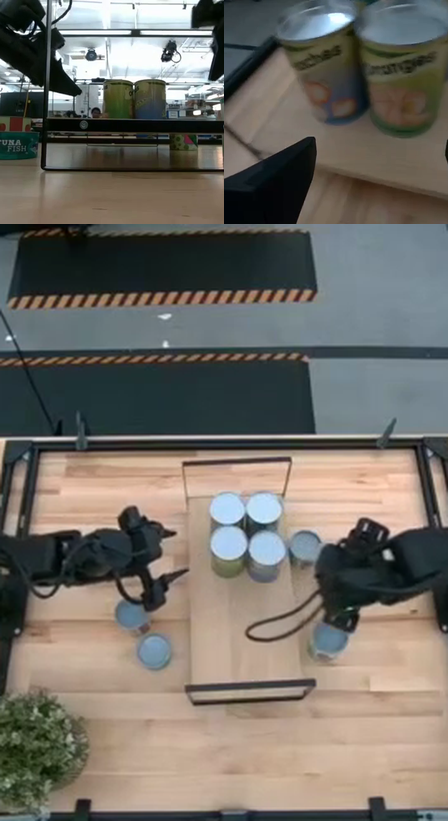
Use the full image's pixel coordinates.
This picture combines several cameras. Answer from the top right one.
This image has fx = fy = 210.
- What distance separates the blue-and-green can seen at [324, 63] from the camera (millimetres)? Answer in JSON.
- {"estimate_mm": 164}
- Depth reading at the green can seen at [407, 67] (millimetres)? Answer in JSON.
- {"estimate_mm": 134}
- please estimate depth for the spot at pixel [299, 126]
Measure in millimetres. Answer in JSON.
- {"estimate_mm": 235}
